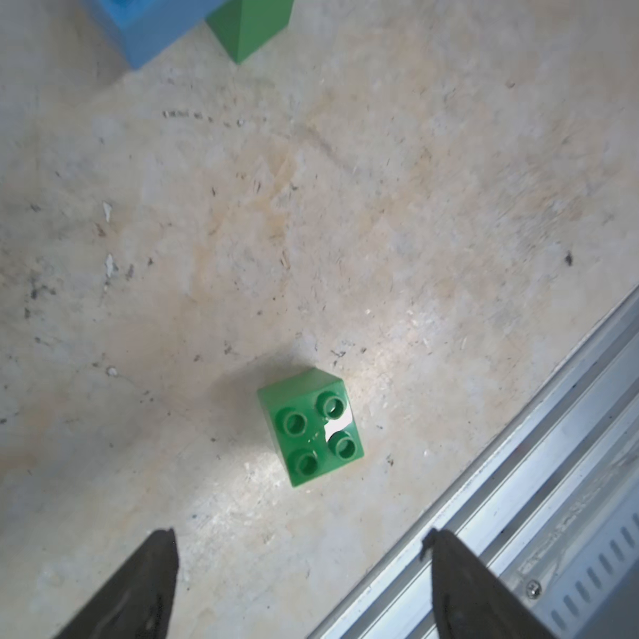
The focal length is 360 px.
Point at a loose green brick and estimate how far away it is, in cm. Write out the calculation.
Pixel: (310, 429)
Opposite edges: (275, 438), (351, 409)
Apparent span = sqrt((351 - 275)^2 + (438 - 409)^2) = 81 px
Real span: about 3.1 cm
Depth = focal length * real span / apparent span = 360 * 3.1 / 81 = 13.8 cm
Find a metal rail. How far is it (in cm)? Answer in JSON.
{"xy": [598, 442], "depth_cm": 21.7}
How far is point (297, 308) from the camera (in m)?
0.170
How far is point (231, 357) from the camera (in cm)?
16.4
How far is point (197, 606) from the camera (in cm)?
16.5
